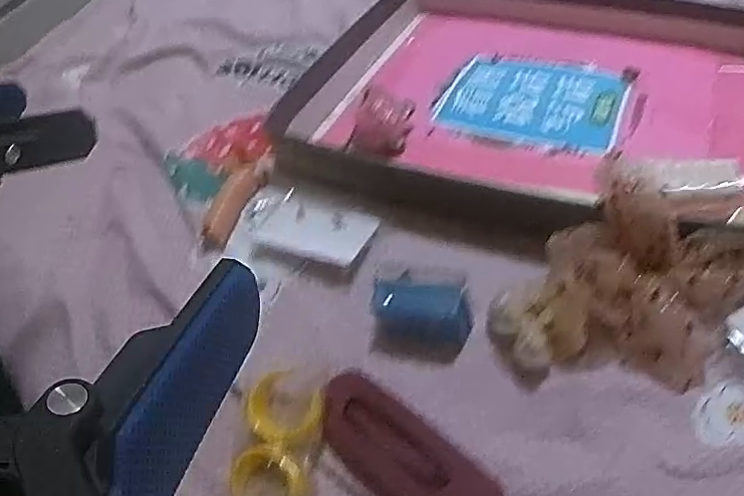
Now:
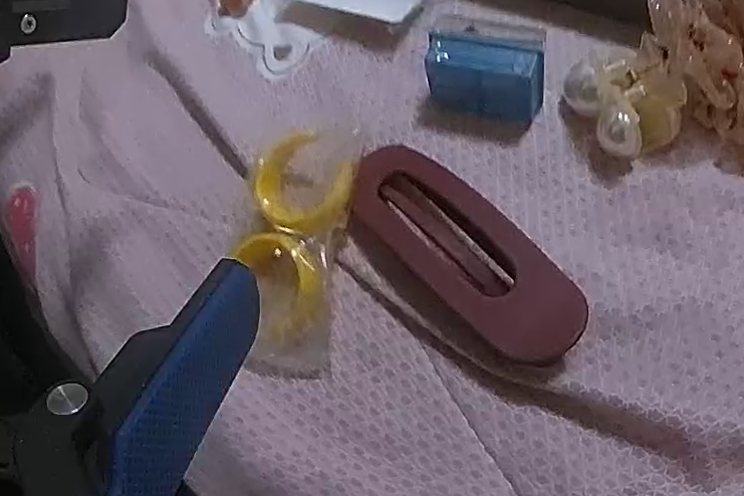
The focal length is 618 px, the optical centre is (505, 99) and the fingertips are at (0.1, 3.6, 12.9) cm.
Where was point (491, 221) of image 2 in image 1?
[429, 434]
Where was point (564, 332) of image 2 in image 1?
out of view
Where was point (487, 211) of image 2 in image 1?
[425, 427]
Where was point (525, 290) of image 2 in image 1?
[457, 486]
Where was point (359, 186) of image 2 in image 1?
[329, 406]
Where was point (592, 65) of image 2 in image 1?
[509, 296]
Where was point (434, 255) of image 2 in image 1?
[389, 458]
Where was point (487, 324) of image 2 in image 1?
out of view
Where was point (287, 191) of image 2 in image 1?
[273, 408]
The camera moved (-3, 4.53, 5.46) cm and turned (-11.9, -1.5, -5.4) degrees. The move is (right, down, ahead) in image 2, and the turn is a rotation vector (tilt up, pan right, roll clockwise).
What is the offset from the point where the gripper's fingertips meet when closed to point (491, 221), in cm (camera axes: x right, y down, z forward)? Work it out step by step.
In image 1: (429, 434)
Lens distortion: too large to triangulate
Depth ~ 18.8 cm
Right of the camera = (x - centre x) * depth / focal length = (491 - 505) * 18.8 / 618 = -0.4 cm
Down from the camera = (y - centre y) * depth / focal length = (221 - 99) * 18.8 / 618 = 3.7 cm
Offset = (right, down, depth) - fingertips = (-0.4, 3.7, 18.8) - (0.1, 3.6, 12.9) = (-0.5, 0.1, 5.9) cm
Between the fingers? no
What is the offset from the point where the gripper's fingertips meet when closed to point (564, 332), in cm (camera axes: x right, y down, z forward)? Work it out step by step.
In image 1: out of view, so can't triangulate
Depth ~ 16.4 cm
Right of the camera ~ 1.7 cm
Down from the camera ~ 6.5 cm
Offset = (right, down, depth) - fingertips = (1.7, 6.5, 16.4) - (0.1, 3.6, 12.9) = (1.6, 2.9, 3.5) cm
Between the fingers? no
